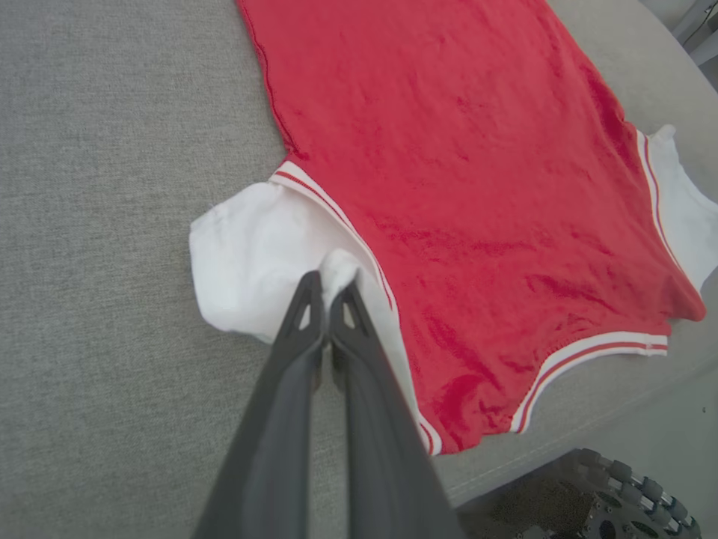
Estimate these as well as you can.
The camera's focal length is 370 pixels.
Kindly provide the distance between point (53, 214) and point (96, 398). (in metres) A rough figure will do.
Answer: About 0.09 m, straight-line.
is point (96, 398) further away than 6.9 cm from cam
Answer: yes
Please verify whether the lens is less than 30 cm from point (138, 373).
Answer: yes
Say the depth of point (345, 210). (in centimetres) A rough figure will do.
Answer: 20 cm, roughly.
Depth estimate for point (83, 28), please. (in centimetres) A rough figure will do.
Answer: It's 18 cm away.
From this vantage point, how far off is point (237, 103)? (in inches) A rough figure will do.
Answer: Roughly 8 in.
